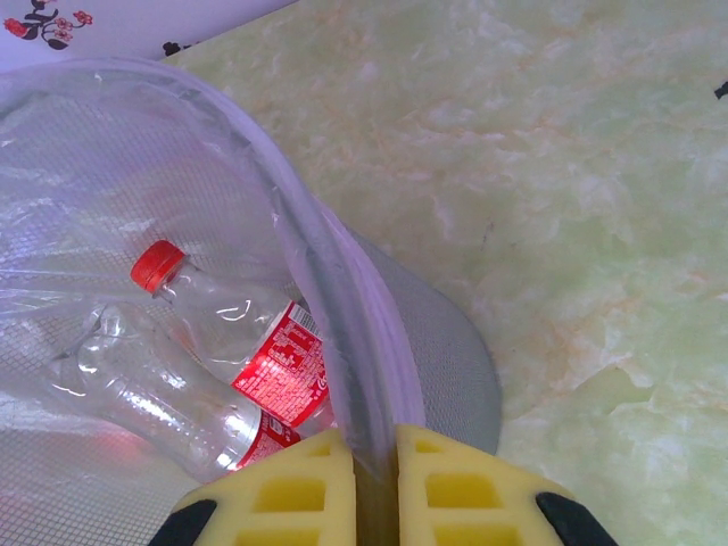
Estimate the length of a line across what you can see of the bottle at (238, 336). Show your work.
Physical size ≈ 6.4 cm
Opposite edges: (213, 374), (271, 289)
Apparent size = √((271 - 213)² + (374 - 289)²) = 103 px
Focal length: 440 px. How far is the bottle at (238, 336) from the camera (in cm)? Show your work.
Distance = focal length · physical size / apparent size = 440 · 6.4 / 103 = 27.3 cm
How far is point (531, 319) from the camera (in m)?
0.332
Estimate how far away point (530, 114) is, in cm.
35.9
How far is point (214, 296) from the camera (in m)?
0.267
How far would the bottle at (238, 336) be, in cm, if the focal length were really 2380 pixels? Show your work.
Distance = focal length · physical size / apparent size = 2380 · 6.4 / 103 = 147.9 cm
